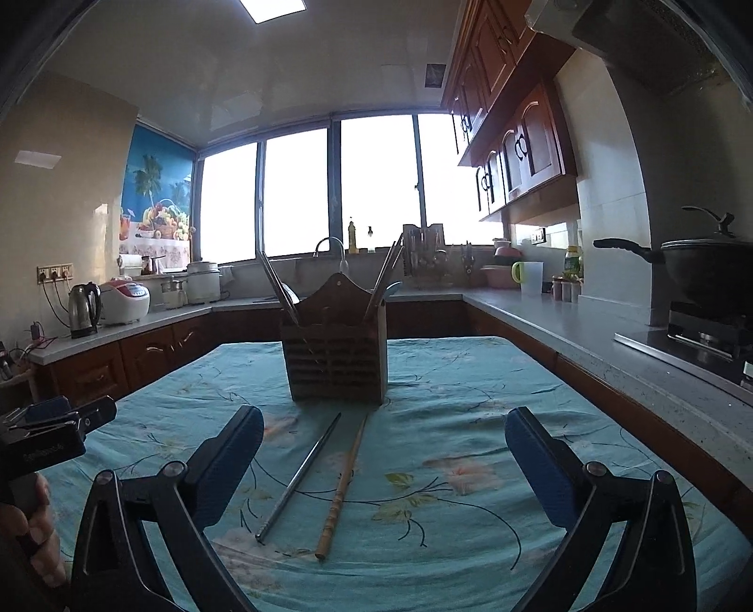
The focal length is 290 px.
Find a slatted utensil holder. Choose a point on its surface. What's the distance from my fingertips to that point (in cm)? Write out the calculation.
Where the fingertips would meet: at (385, 403), depth ≈ 12.9 cm
Slatted utensil holder: at (335, 353), depth ≈ 39.4 cm
Forward = object depth − fingertip depth = 39.4 − 12.9 = 26.5 cm
Right of the fingertips ≈ -6.6 cm
Down from the fingertips ≈ 0.6 cm
Straight-line distance = √(forward² + right² + down²) = √(26.5² + (-6.6)² + 0.6²) = 27.3 cm
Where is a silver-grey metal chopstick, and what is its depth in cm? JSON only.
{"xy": [299, 474], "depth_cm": 23.9}
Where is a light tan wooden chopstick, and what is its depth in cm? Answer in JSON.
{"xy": [325, 540], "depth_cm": 16.0}
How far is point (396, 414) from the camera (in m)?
0.359
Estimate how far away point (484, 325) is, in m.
1.027
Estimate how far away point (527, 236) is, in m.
1.698
